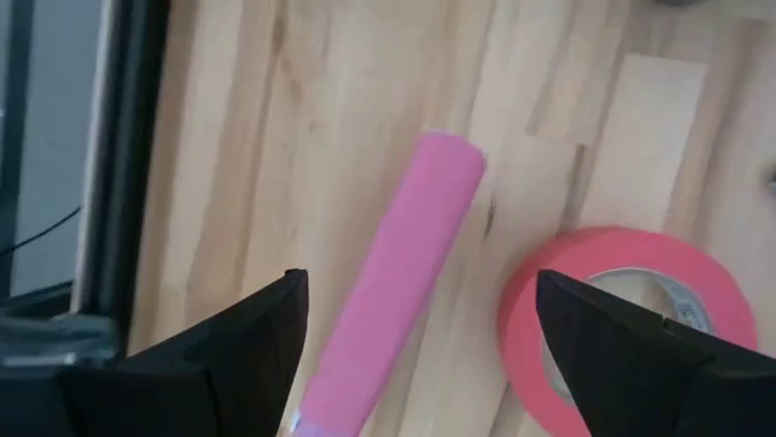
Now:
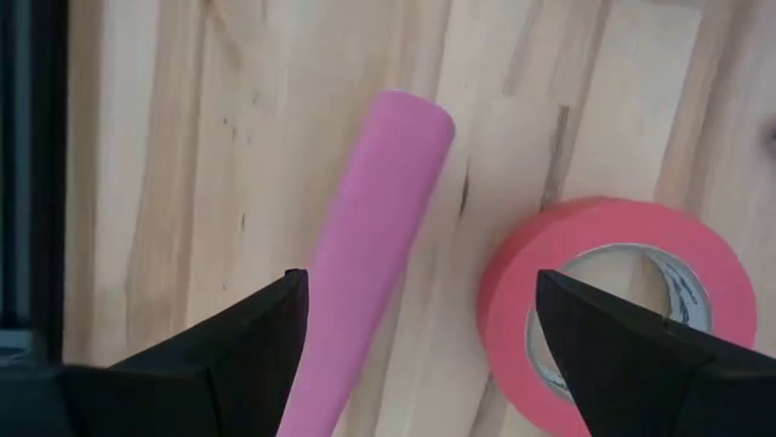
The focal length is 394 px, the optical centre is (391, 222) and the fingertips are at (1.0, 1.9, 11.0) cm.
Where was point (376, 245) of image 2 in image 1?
[416, 259]
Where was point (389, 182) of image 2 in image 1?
[431, 207]
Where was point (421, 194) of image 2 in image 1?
[456, 218]
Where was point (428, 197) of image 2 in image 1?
[461, 219]
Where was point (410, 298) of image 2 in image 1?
[436, 312]
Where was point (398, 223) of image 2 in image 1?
[436, 241]
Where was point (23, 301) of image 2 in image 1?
[107, 292]
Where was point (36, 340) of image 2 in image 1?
[113, 327]
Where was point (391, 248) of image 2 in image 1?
[429, 262]
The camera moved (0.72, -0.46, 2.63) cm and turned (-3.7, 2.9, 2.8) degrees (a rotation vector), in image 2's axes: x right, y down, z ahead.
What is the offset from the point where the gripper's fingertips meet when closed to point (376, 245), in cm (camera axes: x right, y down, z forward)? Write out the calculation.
In image 1: (416, 259)
Lens distortion: small
With the camera's turn undone = (416, 259) rotated by (3.7, -2.9, -2.8) degrees = (397, 233)
Parallax in x = 397 - 376 = 21 px
Pixels from centre = 397 - 391 = 6 px
Depth = (focal length * move right - pixels from centre * move ahead) / parallax = (394 * 0.72 - 6 * 2.63) / 21 = (283.68 - 15.78) / 21 = 267.9 / 21 = 12.8 cm
Right of the camera = (x - centre x) * depth / focal length = (376 - 391) * 12.8 / 394 = -0.5 cm
Down from the camera = (y - centre y) * depth / focal length = (245 - 222) * 12.8 / 394 = 0.7 cm
From the fingertips = (right, down, depth) - fingertips = (-0.5, 0.7, 12.8) - (1.0, 1.9, 11.0) = (-1.5, -1.2, 1.8) cm
Is that point where the fingertips would close? no
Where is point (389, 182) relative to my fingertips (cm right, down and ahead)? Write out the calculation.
In image 1: (431, 207)
Lens distortion: small
With the camera's turn undone = (431, 207) rotated by (3.7, -2.9, -2.8) degrees = (410, 180)
Parallax in x = 410 - 389 = 21 px
Pixels from centre = 410 - 391 = 19 px
Depth = (focal length * move right - pixels from centre * move ahead) / parallax = (394 * 0.72 - 19 * 2.63) / 21 = (283.68 - 49.97) / 21 = 233.71 / 21 = 11.1 cm
Right of the camera = (x - centre x) * depth / focal length = (389 - 391) * 11.1 / 394 = -0.1 cm
Down from the camera = (y - centre y) * depth / focal length = (182 - 222) * 11.1 / 394 = -1.1 cm
From the fingertips = (right, down, depth) - fingertips = (-0.1, -1.1, 11.1) - (1.0, 1.9, 11.0) = (-1.1, -3.0, 0.1) cm
Is that point where the fingertips would close? no
